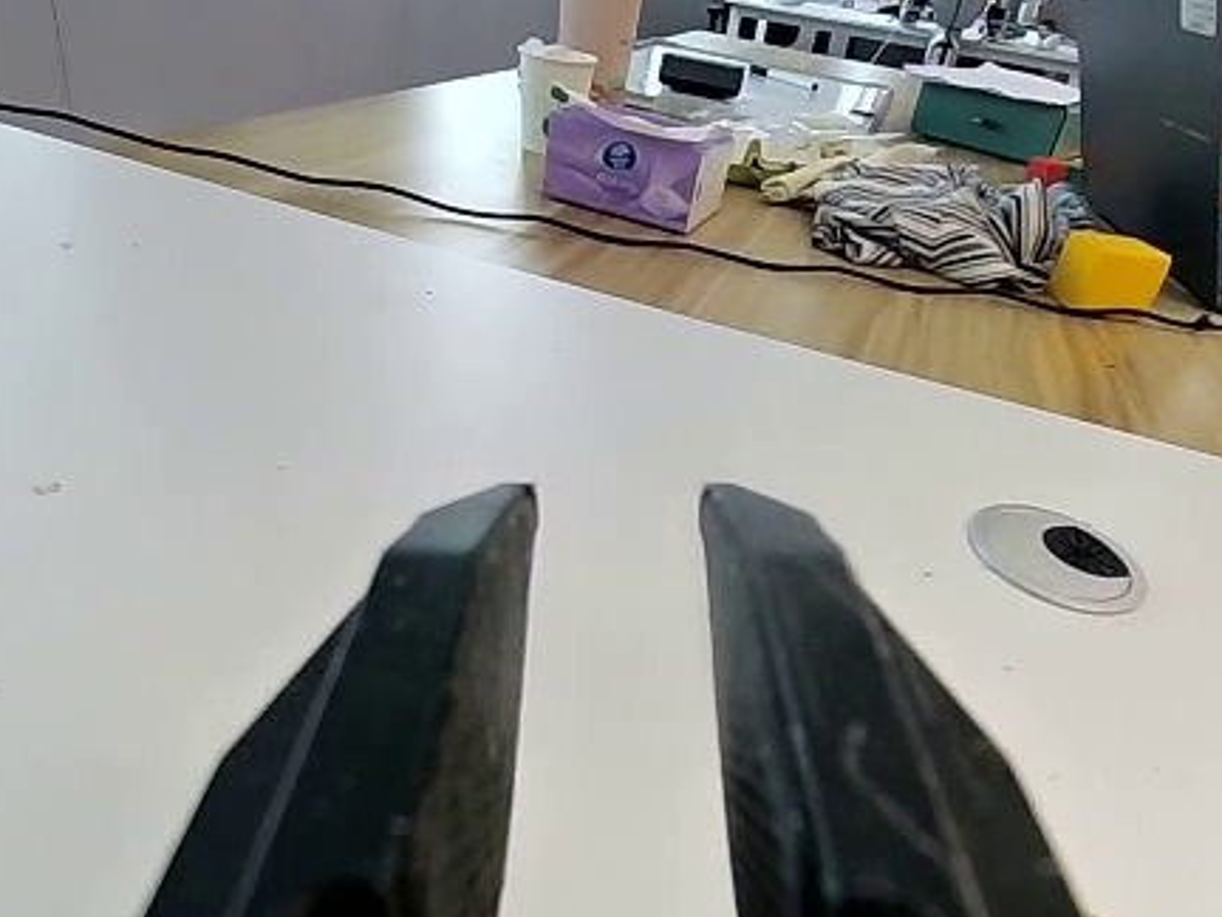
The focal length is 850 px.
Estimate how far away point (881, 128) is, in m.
1.09
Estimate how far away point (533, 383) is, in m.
0.35
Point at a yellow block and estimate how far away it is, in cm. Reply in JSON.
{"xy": [1101, 273], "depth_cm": 56.6}
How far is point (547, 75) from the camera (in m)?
0.73
